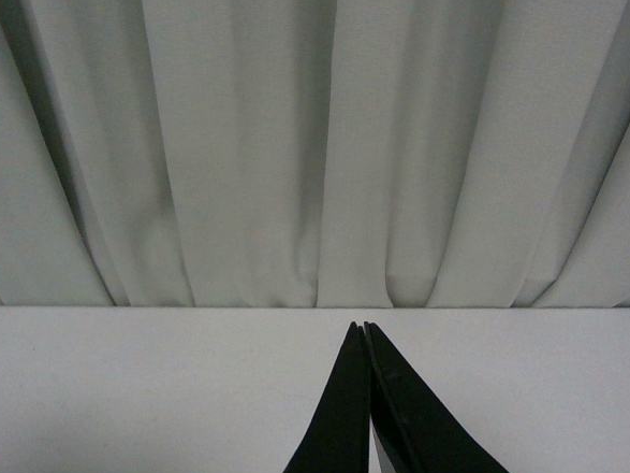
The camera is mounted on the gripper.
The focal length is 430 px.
Which of point (547, 335) and point (174, 456) is at the front, depth-wise? Return JSON.
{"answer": "point (174, 456)"}
Could you tell me how far apart point (289, 22) and point (174, 456) really are, in mm? No need to be exact. Return JSON.
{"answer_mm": 356}
Compare the depth of point (165, 253) and point (289, 22). Which is farther? Return JSON.
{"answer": "point (165, 253)"}
In this picture, how far from the camera is point (103, 4), in mm? No need to be exact. Return JSON.
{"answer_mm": 312}
Point (547, 335) to point (165, 253), how far, in mm? No need to be exact. Return JSON.
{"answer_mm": 426}
